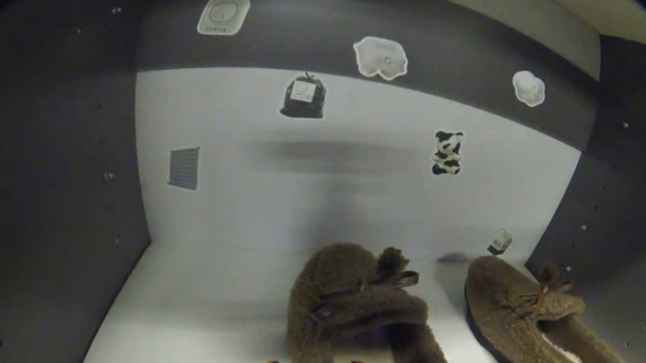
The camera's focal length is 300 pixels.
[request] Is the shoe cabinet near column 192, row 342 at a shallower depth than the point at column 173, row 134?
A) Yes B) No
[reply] A)
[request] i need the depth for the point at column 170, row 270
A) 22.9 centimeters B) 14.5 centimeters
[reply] A)
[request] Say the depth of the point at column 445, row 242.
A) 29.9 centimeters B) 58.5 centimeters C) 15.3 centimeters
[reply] A)
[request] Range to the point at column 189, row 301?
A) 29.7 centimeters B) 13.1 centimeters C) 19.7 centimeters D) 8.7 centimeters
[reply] C)
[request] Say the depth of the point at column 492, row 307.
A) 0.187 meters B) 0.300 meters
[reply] A)
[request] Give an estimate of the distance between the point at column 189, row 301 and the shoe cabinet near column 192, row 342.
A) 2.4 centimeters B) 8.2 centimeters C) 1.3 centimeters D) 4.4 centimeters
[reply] D)
